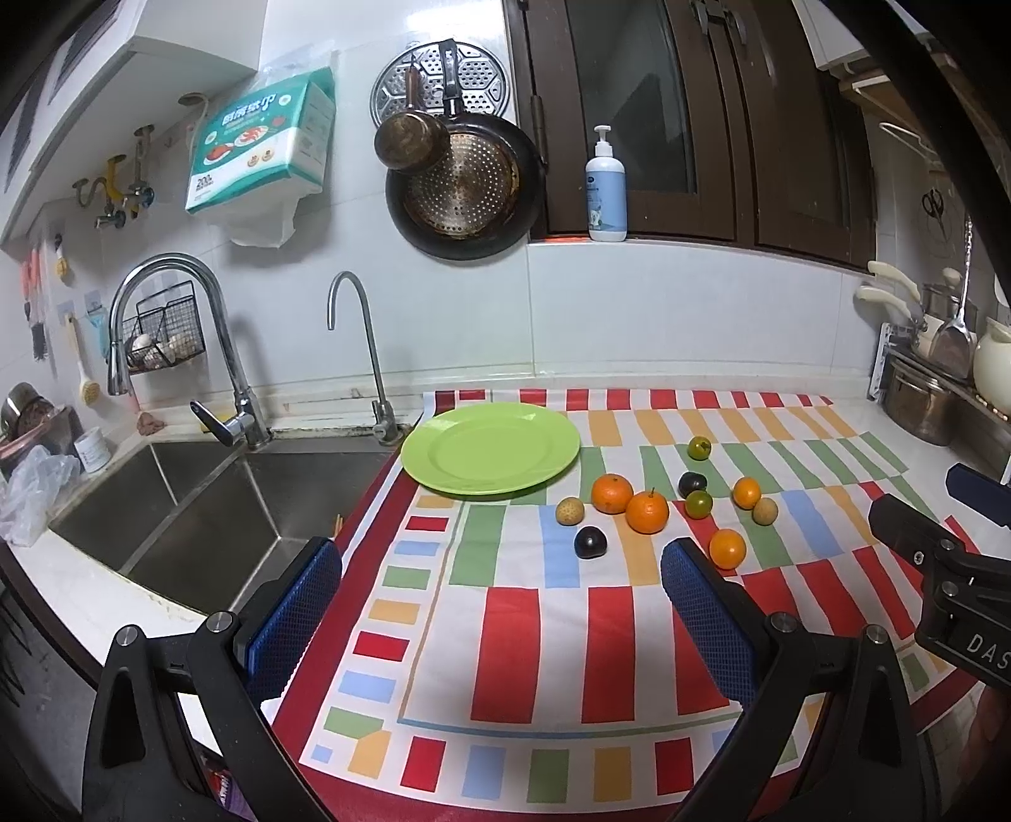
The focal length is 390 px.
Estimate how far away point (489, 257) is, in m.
0.53
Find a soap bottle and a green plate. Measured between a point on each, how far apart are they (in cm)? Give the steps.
Soap bottle: at (605, 172), depth ~ 45.8 cm
Green plate: at (493, 446), depth ~ 49.2 cm
Gap in the image plane ~ 42.3 cm
Depth gap = 49.2 - 45.8 = 3.4 cm
Straight-line distance = sqrt(gap in the image plane**2 + depth gap**2) = sqrt(42.3**2 + 3.4**2) = 42.4 cm
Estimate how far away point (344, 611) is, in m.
0.28
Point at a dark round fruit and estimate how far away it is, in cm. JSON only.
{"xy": [591, 543], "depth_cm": 30.9}
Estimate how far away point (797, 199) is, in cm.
46.4
